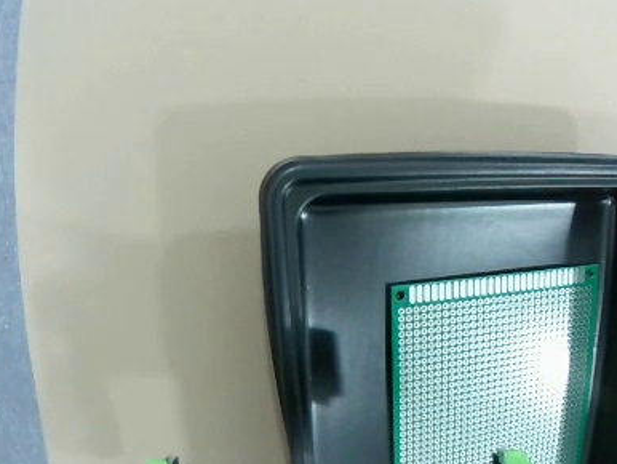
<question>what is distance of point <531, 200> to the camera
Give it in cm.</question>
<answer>18.0</answer>
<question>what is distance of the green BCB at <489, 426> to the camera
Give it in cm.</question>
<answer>19.0</answer>
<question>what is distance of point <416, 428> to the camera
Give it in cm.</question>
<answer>18.4</answer>
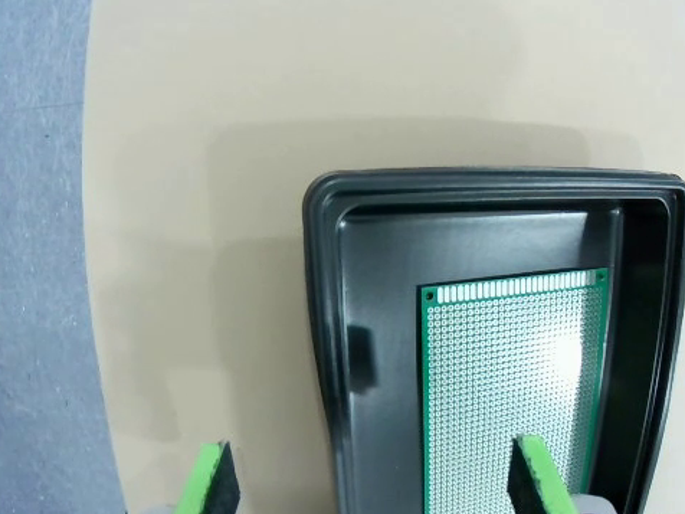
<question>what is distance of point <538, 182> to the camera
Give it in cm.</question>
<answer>14.4</answer>
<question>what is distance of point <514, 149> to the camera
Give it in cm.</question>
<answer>17.6</answer>
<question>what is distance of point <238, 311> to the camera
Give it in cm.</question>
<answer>16.5</answer>
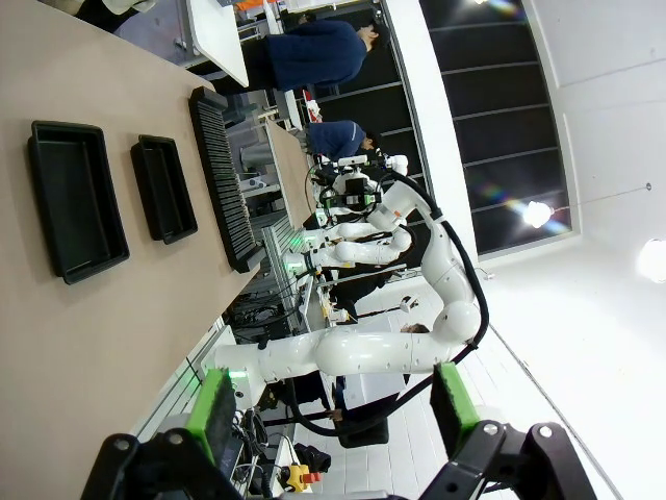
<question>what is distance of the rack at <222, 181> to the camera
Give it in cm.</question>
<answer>91.9</answer>
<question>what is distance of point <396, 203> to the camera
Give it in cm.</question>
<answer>105.0</answer>
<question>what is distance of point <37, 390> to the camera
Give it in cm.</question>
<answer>27.9</answer>
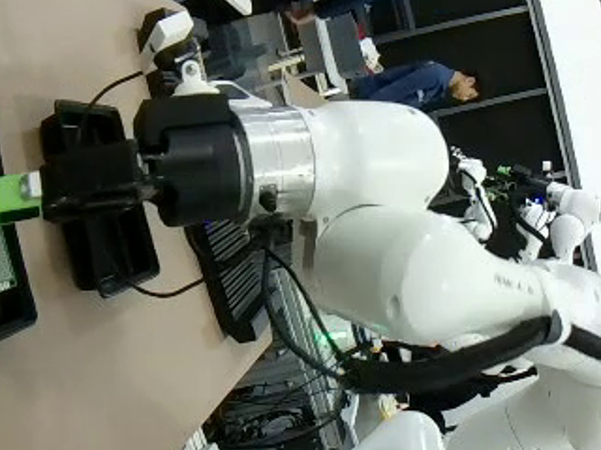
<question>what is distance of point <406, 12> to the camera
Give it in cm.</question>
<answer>501.6</answer>
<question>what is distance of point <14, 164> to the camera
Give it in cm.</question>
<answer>56.2</answer>
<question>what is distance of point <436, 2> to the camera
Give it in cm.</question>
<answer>497.4</answer>
